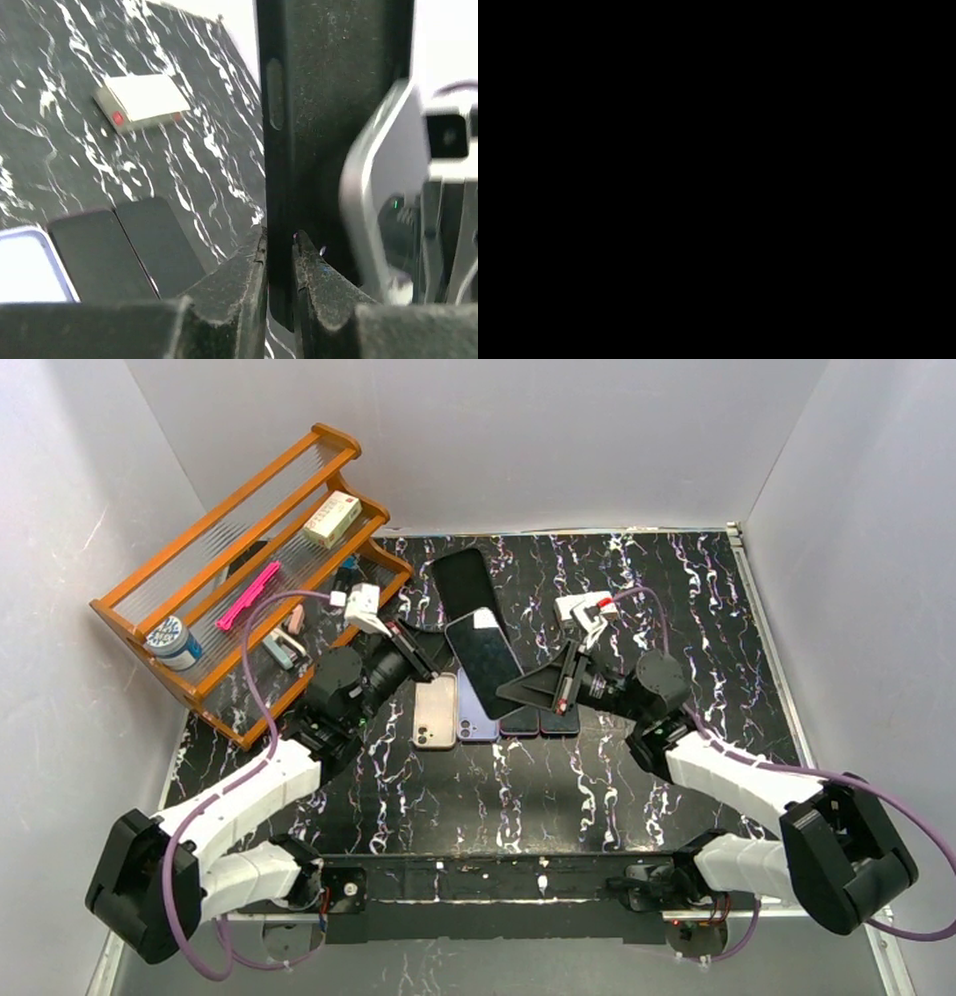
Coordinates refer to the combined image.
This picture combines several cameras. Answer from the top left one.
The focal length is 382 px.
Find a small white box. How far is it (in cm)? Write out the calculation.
Position in the image: (140, 100)
Endpoints: (135, 74), (147, 127)
Span in the image = sqrt((147 - 135)**2 + (127 - 74)**2) = 54 px
True span ~ 6.6 cm
Distance from the camera = focal length * true span / span in the image = 382 * 6.6 / 54 = 46.7 cm
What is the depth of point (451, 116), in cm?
24.8
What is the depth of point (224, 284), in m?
0.090
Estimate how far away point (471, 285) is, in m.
0.218
